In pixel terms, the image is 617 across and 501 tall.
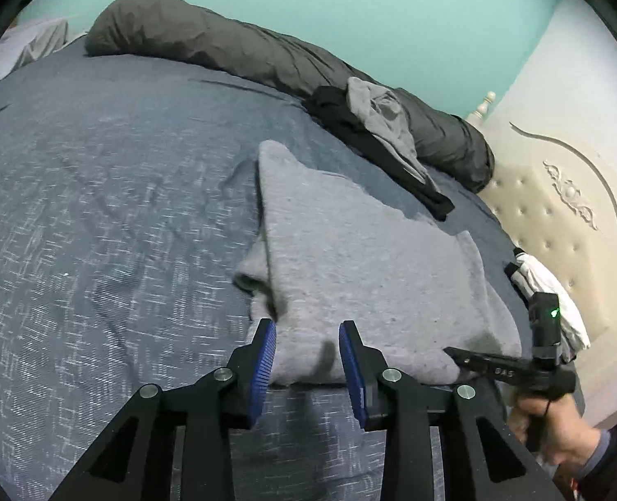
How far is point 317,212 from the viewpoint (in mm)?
269

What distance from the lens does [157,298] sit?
0.15m

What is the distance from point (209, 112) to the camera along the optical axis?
373 mm

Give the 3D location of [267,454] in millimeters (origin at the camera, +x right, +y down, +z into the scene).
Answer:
(-26, 131, 122)

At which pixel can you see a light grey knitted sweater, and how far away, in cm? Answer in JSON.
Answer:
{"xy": [367, 275], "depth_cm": 24.6}

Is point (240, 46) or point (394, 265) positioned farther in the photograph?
point (240, 46)

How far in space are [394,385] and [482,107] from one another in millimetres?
1610

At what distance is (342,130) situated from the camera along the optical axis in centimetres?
59.7

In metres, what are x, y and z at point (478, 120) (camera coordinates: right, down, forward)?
(0.972, -0.752, 1.061)

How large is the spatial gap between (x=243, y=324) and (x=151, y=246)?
0.10 metres

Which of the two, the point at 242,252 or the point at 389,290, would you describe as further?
the point at 389,290

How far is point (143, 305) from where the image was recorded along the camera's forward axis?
0.14m

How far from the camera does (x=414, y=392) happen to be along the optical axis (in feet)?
0.21

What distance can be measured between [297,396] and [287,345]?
0.162 ft

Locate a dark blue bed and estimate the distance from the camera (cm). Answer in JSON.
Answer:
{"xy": [99, 225], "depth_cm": 15.5}

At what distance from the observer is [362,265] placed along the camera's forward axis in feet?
0.82

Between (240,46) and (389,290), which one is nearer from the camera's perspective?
(389,290)

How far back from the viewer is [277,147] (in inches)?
12.14

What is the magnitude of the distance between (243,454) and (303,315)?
0.342ft
